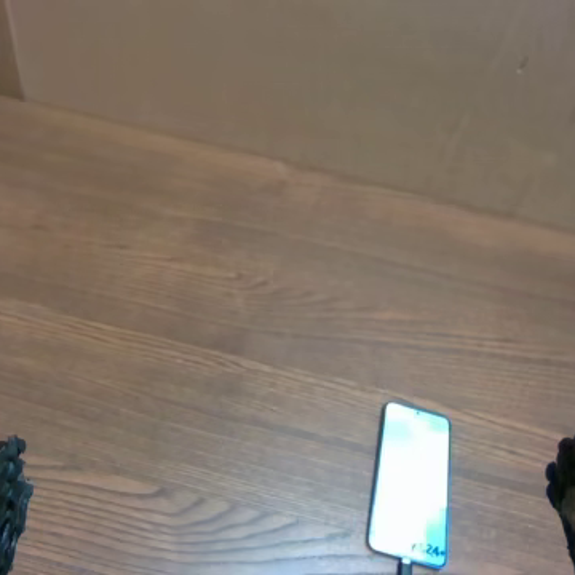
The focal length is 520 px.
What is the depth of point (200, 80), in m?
0.762
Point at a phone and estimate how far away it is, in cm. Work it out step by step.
Location: (409, 527)
Edges: (376, 480), (447, 489)
Span in pixels = √((447 - 376)² + (489 - 480)²) = 72 px
True span ≈ 7.5 cm
Distance = focal length · true span / span in pixels = 520 · 7.5 / 72 = 54.2 cm
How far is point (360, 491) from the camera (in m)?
0.520
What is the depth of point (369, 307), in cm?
67.1
